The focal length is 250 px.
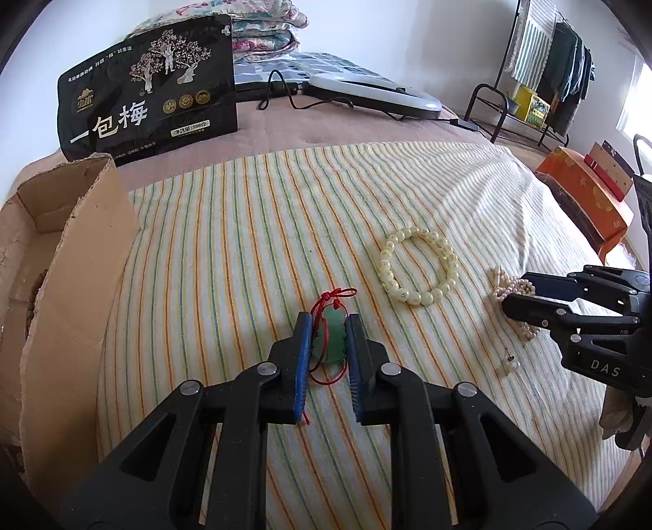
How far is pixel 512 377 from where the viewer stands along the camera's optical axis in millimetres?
111

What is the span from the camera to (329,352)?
11.5cm

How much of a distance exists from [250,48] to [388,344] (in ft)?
3.511

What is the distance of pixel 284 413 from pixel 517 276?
0.195 m

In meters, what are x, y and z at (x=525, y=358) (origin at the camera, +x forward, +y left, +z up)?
(0.119, -0.133, -0.068)

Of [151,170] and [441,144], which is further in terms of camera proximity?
[441,144]

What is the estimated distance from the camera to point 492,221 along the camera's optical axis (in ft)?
0.646

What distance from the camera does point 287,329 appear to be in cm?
12.1

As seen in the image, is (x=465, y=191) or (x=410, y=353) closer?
(x=410, y=353)

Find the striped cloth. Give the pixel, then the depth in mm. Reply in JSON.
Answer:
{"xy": [245, 228], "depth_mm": 158}

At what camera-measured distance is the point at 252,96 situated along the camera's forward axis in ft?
1.085

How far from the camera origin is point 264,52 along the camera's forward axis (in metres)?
0.720

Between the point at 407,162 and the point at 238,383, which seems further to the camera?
the point at 407,162

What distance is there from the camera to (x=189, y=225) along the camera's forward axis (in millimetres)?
155

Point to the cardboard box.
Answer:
[61,253]

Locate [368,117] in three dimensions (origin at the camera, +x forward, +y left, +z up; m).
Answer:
(0.322, -0.061, 0.202)

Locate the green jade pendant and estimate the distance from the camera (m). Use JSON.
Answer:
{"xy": [331, 339], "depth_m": 0.118}

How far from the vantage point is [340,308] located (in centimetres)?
12.7

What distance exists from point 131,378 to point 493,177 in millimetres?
387

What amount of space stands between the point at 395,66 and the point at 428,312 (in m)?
1.789
